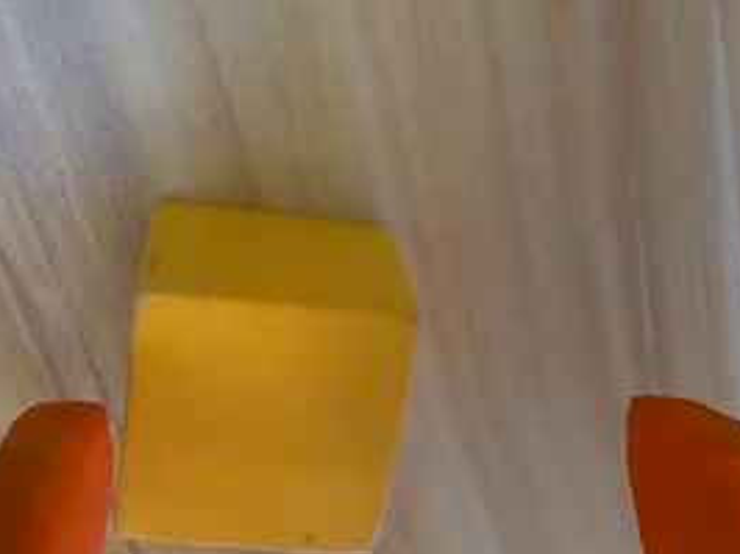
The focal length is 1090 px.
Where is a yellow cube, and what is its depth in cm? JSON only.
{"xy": [268, 380], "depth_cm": 15.2}
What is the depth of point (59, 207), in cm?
17.7
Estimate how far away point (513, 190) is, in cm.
18.1
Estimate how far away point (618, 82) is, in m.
0.174
